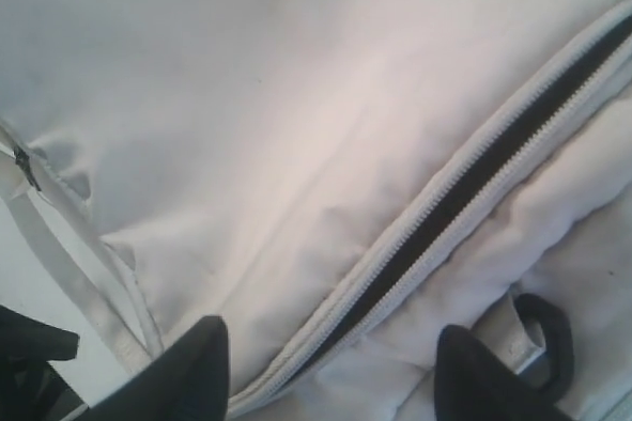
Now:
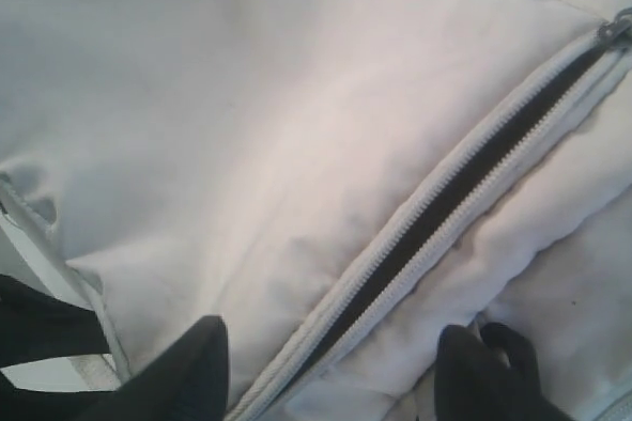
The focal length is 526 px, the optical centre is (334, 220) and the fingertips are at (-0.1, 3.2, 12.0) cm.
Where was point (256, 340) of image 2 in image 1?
[286, 308]
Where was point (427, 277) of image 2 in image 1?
[462, 245]
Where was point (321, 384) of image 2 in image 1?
[352, 353]
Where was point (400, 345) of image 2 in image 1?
[433, 316]
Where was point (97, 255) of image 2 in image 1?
[130, 231]
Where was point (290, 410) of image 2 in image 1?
[321, 379]
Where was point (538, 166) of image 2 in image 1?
[579, 132]
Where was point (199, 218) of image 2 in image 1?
[229, 193]
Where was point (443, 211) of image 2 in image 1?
[480, 178]
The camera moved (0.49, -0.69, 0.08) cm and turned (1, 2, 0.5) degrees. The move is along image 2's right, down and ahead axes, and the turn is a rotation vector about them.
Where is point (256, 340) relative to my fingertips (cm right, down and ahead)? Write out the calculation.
Match in image 1: (286, 308)
Lens distortion: small
With the camera's turn undone = (286, 308) rotated by (-1, -2, -0.5) degrees = (268, 318)
Parallax in y = 318 − 340 = -22 px
Pixels from centre = 318 − 220 = 98 px
Depth = (focal length × move down − pixels from centre × move ahead) / parallax = (526 × (-0.69) − 98 × 0.08) / (-22) = (-362.94 − 7.84) / (-22) = -370.78 / (-22) = 16.9 cm
Right of the camera = (x − centre x) × depth / focal length = (256 − 334) × 16.9 / 526 = -2.5 cm
Down from the camera = (y − centre y) × depth / focal length = (340 − 220) × 16.9 / 526 = 3.9 cm
Offset = (right, down, depth) − fingertips = (-2.5, 3.9, 16.9) − (-0.1, 3.2, 12.0) = (-2.4, 0.7, 4.9) cm
Would the fingertips close on that exact spot? no
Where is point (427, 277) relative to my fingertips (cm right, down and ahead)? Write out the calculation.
Match in image 1: (462, 245)
Lens distortion: small
With the camera's turn undone = (462, 245) rotated by (-1, -2, -0.5) degrees = (443, 253)
Parallax in y = 253 − 277 = -24 px
Pixels from centre = 253 − 220 = 33 px
Depth = (focal length × move down − pixels from centre × move ahead) / parallax = (526 × (-0.69) − 33 × 0.08) / (-24) = (-362.94 − 2.64) / (-24) = -365.58 / (-24) = 15.2 cm
Right of the camera = (x − centre x) × depth / focal length = (427 − 334) × 15.2 / 526 = 2.7 cm
Down from the camera = (y − centre y) × depth / focal length = (277 − 220) × 15.2 / 526 = 1.6 cm
Offset = (right, down, depth) − fingertips = (2.7, 1.6, 15.2) − (-0.1, 3.2, 12.0) = (2.8, -1.6, 3.2) cm
Would the fingertips close on that exact spot? no
